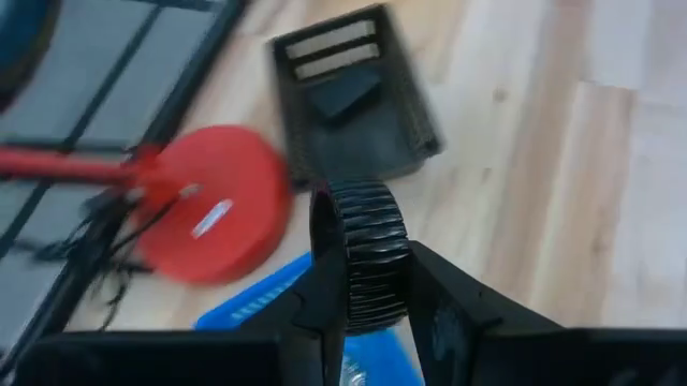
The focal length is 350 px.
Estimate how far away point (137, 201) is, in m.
0.299
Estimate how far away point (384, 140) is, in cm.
30.8
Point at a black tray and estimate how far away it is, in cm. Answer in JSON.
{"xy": [359, 127], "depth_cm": 31.9}
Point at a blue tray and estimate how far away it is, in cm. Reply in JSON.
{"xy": [373, 350], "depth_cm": 24.1}
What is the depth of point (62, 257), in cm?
29.2
